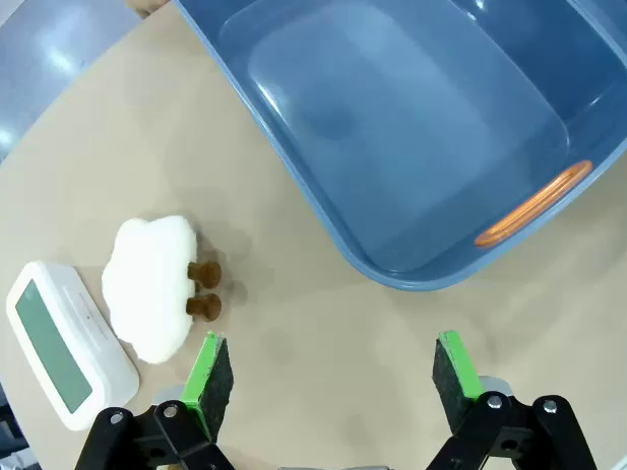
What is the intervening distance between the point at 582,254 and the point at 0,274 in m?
0.554

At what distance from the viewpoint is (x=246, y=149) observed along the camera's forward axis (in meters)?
0.271

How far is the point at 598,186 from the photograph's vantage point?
0.224m

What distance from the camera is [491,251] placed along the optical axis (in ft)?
0.457

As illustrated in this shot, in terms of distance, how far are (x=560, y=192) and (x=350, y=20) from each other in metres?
0.215

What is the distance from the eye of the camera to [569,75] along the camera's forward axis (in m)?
0.192

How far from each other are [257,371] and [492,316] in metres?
0.167

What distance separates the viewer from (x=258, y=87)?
26.8cm

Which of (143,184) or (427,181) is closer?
(427,181)

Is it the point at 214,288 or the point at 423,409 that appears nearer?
the point at 423,409

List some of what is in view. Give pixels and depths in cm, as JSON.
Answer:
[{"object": "sheep plush", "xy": [150, 281], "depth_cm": 22.5}, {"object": "digital clock", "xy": [68, 352], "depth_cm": 22.3}]

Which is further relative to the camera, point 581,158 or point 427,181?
point 427,181

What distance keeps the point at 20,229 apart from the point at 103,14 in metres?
1.763

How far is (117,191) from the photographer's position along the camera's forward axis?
286 millimetres

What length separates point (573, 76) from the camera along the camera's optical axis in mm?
189

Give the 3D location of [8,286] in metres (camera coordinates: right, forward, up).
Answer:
(-0.330, 0.299, -0.054)

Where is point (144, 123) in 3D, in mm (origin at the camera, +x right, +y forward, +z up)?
(-149, 292, 99)

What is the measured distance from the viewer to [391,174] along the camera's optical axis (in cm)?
24.4
